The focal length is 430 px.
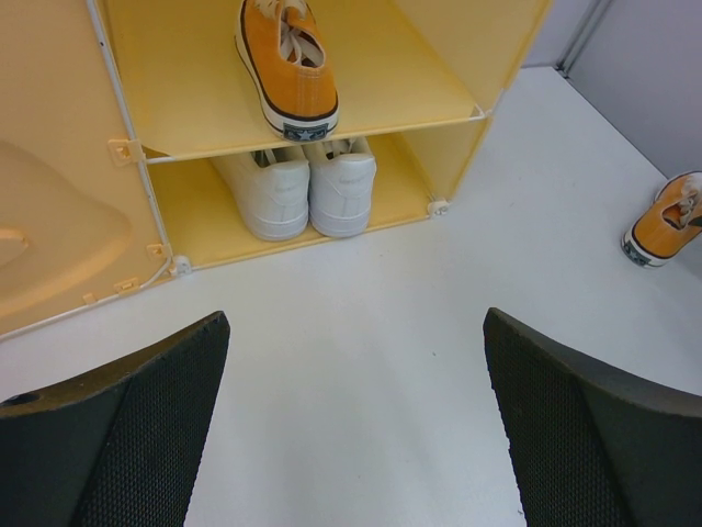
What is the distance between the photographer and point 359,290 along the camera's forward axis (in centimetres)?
49.6

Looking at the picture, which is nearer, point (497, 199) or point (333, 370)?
point (333, 370)

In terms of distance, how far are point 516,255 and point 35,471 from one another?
569mm

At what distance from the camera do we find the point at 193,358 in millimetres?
117

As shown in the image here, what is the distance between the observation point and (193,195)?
20.78 inches

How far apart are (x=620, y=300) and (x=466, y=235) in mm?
214

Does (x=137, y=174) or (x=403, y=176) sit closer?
(x=137, y=174)

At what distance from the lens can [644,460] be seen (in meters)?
0.07

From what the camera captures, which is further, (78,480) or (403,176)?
(403,176)

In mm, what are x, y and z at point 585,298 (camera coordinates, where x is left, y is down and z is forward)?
(-292, 42, 546)

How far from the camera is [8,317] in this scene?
387mm

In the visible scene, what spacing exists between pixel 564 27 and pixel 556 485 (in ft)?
3.29

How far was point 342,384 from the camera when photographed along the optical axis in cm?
43.0

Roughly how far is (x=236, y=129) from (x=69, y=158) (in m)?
0.13

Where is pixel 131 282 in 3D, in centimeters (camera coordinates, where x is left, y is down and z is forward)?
(23.0, 1.7, 43.4)

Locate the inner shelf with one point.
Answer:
[372, 104]

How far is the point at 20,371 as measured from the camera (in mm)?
387

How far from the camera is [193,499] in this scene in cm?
35.4

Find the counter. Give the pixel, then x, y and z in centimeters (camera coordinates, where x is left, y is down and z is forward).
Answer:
[362,439], at (-0.5, 16.4, 40.3)
